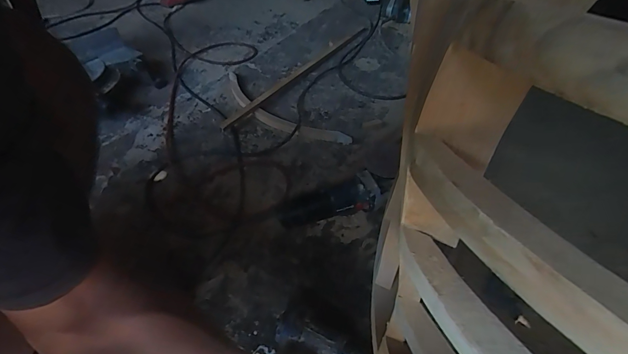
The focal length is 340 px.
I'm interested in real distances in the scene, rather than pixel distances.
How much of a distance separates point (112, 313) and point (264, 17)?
148.3 centimetres

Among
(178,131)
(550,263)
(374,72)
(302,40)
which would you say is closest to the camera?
(550,263)

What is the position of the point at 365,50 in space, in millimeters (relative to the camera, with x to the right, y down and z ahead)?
(187, -456, 1219)

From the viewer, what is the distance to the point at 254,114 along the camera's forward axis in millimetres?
931

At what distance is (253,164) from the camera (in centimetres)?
81.0

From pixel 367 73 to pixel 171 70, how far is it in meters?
0.66

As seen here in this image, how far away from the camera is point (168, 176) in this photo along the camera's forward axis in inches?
31.09

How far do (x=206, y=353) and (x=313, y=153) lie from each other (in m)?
0.60

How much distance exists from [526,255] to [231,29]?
144.2cm

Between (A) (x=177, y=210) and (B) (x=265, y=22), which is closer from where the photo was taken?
(A) (x=177, y=210)

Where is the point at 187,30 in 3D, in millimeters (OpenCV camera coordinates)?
(-515, -593, 1366)

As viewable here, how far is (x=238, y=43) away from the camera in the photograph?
1281mm

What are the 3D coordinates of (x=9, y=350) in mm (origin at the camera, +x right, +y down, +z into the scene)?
(-363, 207, 405)

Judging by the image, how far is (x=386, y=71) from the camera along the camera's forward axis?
1.11 m

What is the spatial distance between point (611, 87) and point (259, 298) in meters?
0.57

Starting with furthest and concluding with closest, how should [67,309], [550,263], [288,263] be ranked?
1. [288,263]
2. [67,309]
3. [550,263]

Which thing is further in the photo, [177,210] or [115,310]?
[177,210]

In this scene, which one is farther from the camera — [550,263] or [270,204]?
[270,204]

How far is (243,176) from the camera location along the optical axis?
77.0cm

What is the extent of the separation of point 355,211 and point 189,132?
502 mm

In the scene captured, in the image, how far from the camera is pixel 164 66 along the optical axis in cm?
114.0

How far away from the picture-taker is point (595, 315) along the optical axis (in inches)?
4.47

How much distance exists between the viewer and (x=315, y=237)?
66.7 cm
